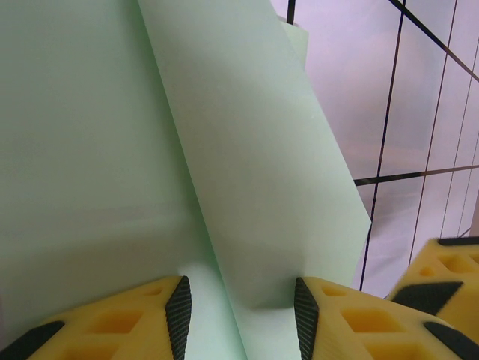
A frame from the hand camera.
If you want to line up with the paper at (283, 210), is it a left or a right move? right
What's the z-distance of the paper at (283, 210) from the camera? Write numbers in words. four inches
